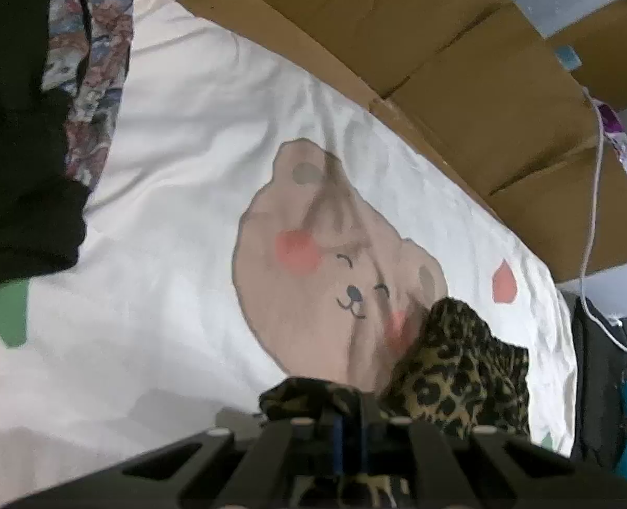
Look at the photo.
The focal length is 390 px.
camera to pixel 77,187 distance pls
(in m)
0.178
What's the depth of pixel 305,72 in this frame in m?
0.384
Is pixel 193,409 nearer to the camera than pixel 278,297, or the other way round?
pixel 193,409
